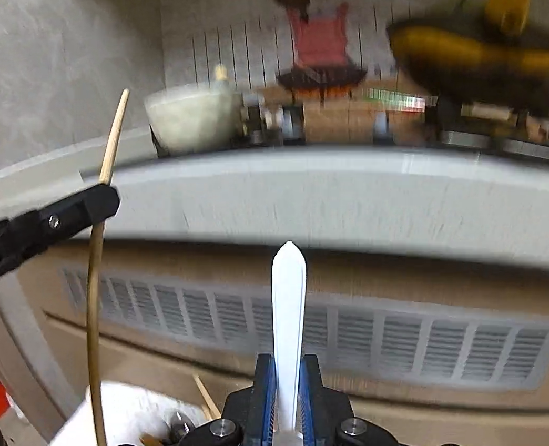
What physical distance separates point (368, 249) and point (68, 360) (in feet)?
1.987

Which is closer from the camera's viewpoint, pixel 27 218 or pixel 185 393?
pixel 27 218

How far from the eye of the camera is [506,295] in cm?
18.6

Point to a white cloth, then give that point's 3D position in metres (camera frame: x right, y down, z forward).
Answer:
(120,427), at (-0.223, 0.276, 0.349)

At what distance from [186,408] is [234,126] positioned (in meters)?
0.361

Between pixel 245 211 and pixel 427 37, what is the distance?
29.9cm

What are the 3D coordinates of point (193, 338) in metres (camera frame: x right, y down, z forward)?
(-0.087, 0.119, 0.316)

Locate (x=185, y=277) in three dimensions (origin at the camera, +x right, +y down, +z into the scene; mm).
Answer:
(-83, 49, 291)

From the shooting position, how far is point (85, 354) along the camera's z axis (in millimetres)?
450

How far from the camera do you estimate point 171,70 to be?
842 mm

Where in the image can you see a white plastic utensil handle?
(288, 301)

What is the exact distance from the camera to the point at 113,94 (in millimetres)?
692

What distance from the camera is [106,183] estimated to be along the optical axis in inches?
6.47

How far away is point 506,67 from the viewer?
0.261 m

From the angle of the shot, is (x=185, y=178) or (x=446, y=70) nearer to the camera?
(x=185, y=178)

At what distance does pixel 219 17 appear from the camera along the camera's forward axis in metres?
0.742

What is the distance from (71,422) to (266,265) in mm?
414

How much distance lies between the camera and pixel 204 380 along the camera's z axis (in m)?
0.346

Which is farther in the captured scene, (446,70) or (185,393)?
(185,393)

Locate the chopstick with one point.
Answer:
(115, 138)
